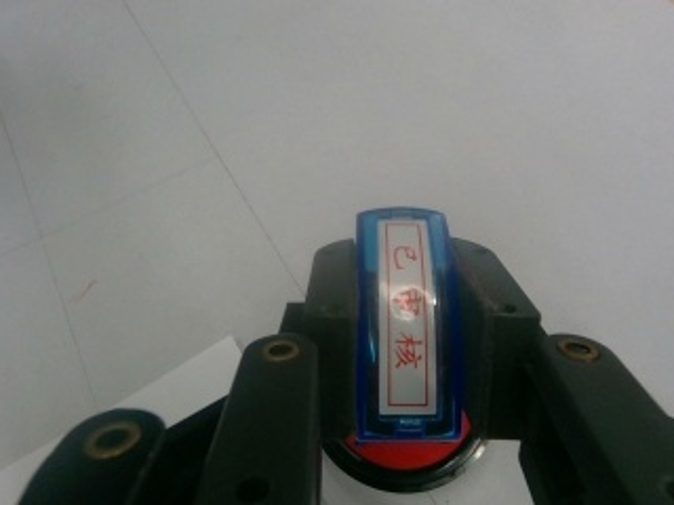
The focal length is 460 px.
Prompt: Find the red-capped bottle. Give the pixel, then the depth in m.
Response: I can't see the red-capped bottle here.

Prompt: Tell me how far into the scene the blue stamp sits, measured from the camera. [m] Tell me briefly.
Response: The depth at the blue stamp is 0.087m.

